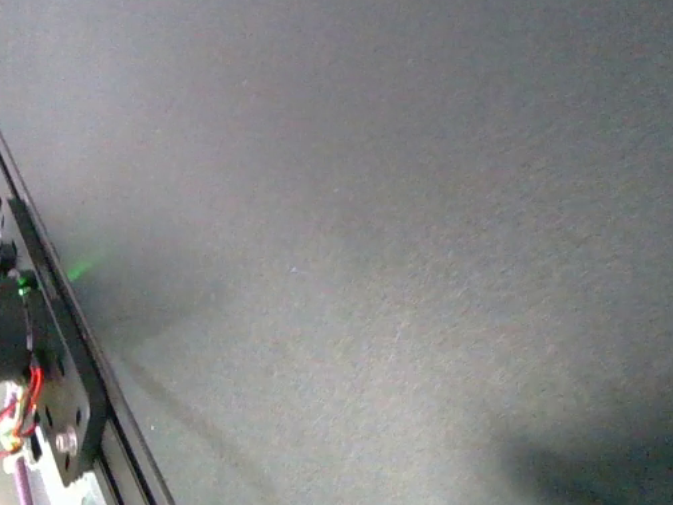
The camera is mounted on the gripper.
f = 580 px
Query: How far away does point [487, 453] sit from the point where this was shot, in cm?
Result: 12.6 centimeters
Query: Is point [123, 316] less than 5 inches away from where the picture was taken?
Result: no
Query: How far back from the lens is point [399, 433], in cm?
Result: 14.5 centimeters
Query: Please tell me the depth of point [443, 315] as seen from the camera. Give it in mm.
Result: 135 millimeters
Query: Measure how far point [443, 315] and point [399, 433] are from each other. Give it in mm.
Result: 34 millimeters
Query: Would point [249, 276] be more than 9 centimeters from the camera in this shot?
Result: yes
